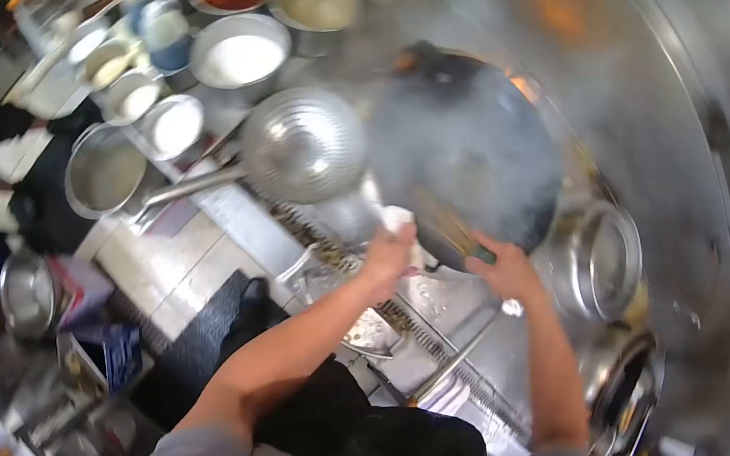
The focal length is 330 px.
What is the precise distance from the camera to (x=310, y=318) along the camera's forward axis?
1.228ft

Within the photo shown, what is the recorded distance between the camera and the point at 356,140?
627 millimetres

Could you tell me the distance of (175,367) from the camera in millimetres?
1185

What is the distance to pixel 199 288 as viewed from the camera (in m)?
1.280

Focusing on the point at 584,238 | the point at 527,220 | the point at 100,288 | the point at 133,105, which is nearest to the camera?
the point at 133,105

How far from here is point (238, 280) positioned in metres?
1.315

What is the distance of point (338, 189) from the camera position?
639 millimetres

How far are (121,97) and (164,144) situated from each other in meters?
0.164

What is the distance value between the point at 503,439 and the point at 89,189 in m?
1.338

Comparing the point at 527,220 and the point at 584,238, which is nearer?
the point at 527,220

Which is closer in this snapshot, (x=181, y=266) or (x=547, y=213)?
(x=547, y=213)

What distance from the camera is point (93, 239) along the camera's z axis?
110.8 centimetres

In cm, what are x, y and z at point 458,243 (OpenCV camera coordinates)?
(17.0, 2.7, 57.9)

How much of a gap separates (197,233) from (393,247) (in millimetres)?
1170

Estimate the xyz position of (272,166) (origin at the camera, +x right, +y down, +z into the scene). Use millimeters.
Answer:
(-173, -119, 598)

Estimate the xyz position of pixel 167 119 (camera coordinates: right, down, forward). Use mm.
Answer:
(-343, -200, 482)

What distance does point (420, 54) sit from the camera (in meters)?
0.632

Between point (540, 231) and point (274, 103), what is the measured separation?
0.623m

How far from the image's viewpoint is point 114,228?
1160 millimetres

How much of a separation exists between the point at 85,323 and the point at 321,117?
1226 mm

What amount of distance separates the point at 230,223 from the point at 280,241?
10.4 centimetres

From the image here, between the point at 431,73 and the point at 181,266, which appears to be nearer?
the point at 431,73

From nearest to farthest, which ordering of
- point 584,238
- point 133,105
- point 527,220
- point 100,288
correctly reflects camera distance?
point 133,105 → point 527,220 → point 584,238 → point 100,288
